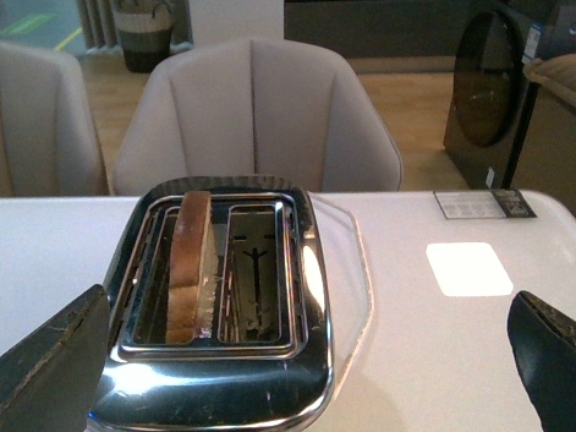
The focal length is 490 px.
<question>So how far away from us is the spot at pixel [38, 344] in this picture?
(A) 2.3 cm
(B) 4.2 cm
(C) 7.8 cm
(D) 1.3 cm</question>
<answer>C</answer>
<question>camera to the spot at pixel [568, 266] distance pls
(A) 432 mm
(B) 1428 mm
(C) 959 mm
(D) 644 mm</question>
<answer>D</answer>
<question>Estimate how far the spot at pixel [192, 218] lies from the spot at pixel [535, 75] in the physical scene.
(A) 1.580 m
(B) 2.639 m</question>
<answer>A</answer>
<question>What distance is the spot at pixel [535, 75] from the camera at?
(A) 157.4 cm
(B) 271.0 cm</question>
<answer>A</answer>
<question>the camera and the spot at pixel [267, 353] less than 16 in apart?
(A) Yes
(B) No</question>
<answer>A</answer>
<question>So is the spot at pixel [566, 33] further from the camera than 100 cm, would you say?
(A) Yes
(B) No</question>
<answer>A</answer>
